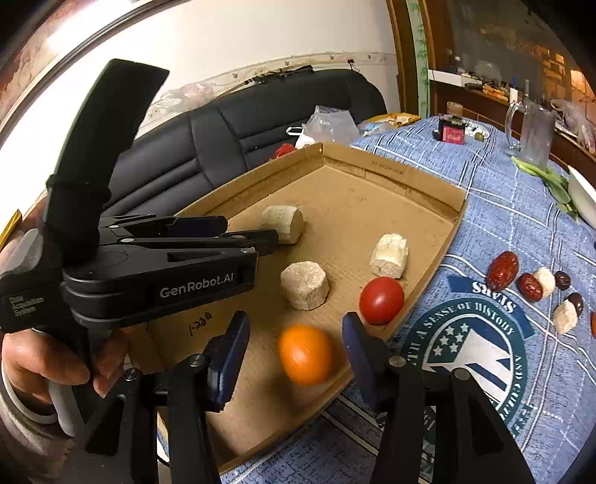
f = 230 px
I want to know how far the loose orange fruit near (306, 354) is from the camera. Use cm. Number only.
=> 11.1
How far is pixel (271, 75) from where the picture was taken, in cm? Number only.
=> 92.1
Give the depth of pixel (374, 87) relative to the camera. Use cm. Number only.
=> 99.8
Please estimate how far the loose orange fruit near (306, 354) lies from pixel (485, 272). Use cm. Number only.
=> 18.0
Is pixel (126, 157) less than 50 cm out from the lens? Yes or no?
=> No
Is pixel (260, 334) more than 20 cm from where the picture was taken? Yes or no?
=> No
